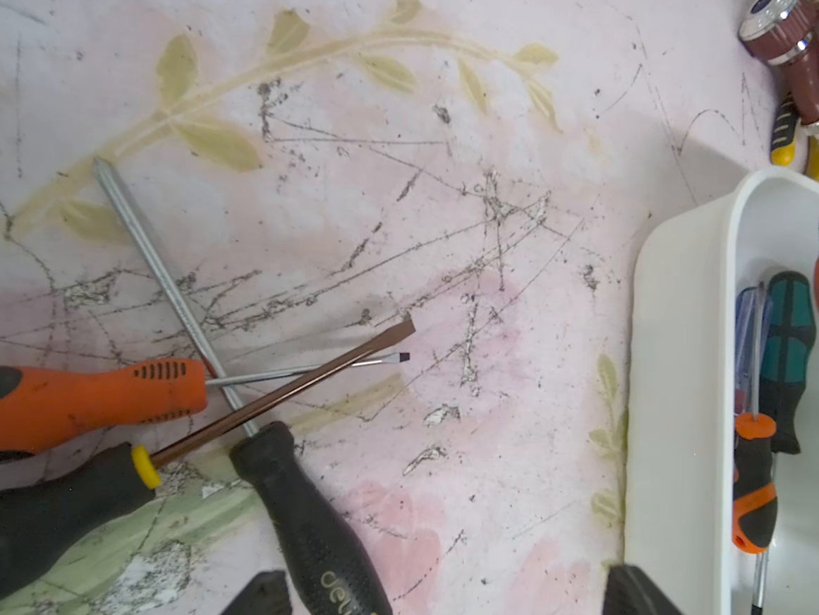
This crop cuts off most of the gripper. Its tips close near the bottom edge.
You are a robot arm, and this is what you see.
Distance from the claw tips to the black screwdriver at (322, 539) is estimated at 8.4 cm.
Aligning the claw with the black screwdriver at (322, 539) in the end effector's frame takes 4.4 cm left and 4.8 cm down.
